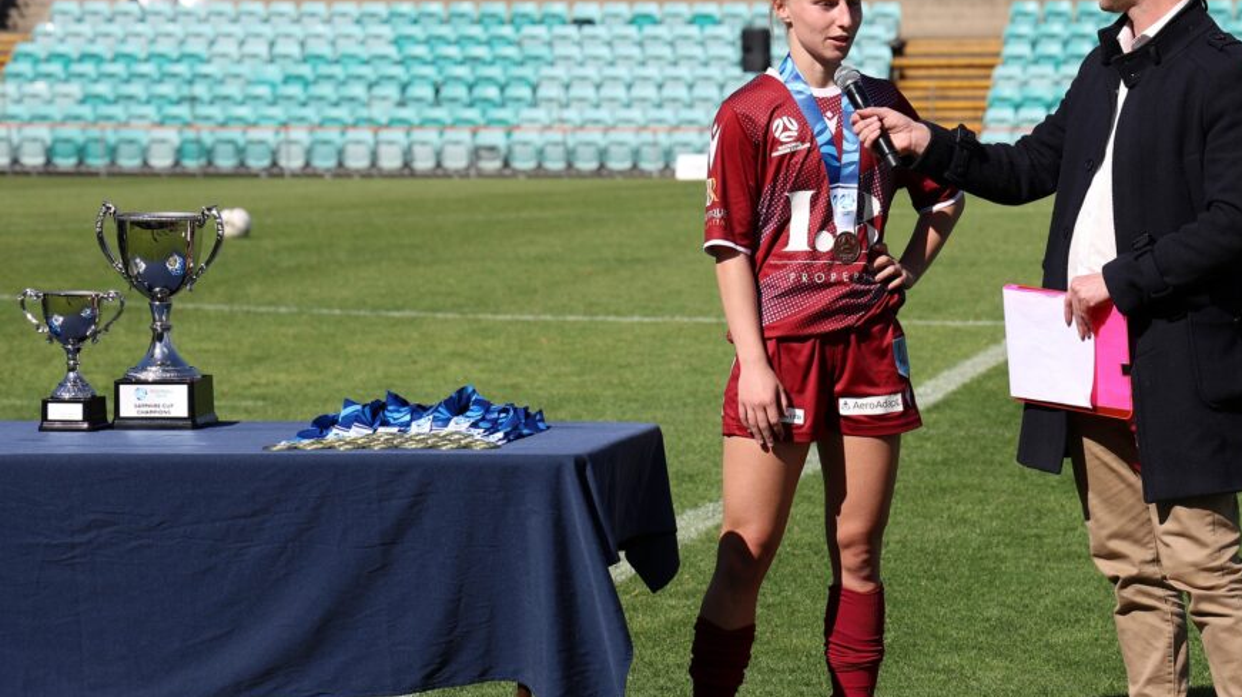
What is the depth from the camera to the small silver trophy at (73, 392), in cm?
922.7
